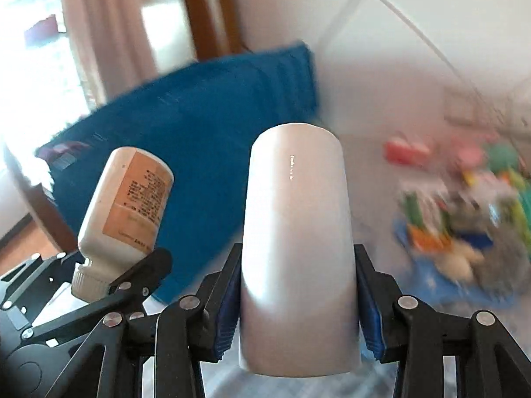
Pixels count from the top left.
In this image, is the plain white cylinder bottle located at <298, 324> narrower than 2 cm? No
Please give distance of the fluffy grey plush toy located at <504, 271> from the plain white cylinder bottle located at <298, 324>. About 13.8 in
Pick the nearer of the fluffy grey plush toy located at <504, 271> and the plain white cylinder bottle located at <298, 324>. The plain white cylinder bottle
